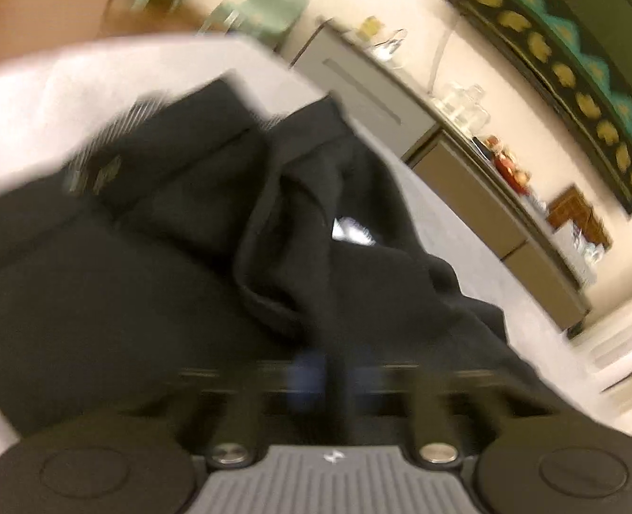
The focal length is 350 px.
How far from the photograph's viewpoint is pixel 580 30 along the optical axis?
2.993ft

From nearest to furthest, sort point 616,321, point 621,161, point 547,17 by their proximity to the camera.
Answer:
point 547,17
point 621,161
point 616,321

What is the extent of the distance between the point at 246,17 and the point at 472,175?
113.6 centimetres

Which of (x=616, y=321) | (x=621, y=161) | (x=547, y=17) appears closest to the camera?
(x=547, y=17)

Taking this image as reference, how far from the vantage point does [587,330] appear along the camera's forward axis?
4.852 ft

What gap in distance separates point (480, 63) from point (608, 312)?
1.618 meters

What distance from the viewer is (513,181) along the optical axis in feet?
4.135

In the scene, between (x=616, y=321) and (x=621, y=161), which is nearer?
(x=621, y=161)

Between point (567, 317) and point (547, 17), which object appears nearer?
point (547, 17)

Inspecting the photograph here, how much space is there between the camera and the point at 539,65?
1.086 meters

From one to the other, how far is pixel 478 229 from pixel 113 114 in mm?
1357

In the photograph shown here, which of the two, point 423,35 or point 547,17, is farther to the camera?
point 423,35

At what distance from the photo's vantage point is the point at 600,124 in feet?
3.559

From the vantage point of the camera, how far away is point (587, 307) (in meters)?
1.282

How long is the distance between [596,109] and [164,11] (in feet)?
7.491

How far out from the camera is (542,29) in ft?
3.264

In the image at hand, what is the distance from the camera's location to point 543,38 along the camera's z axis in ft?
3.328

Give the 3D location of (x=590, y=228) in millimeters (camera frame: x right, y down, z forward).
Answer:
(1397, -156, 1381)

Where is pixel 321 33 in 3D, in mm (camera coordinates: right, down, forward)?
(8, -860, 1154)

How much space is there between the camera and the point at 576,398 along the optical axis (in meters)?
0.385

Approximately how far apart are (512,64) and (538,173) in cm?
54.7

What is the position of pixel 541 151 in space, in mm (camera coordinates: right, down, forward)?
(1052, -507, 1352)

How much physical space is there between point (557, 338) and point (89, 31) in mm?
1870
